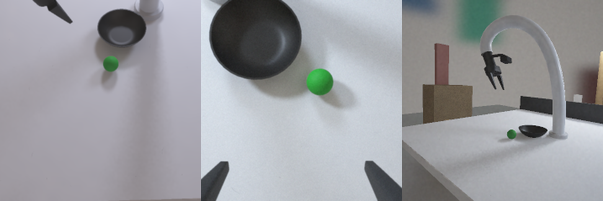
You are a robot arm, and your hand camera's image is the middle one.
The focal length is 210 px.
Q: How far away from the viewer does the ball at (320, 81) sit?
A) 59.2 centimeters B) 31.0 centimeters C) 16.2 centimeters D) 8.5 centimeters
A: B
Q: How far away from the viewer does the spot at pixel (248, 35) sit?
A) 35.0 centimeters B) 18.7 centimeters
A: A
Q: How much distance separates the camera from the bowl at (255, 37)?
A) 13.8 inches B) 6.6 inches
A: A
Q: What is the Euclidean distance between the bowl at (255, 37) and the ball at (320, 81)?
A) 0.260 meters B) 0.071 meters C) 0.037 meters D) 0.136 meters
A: D
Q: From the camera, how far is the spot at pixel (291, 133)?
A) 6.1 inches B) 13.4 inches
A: B
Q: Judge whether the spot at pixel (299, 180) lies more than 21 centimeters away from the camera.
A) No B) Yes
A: B
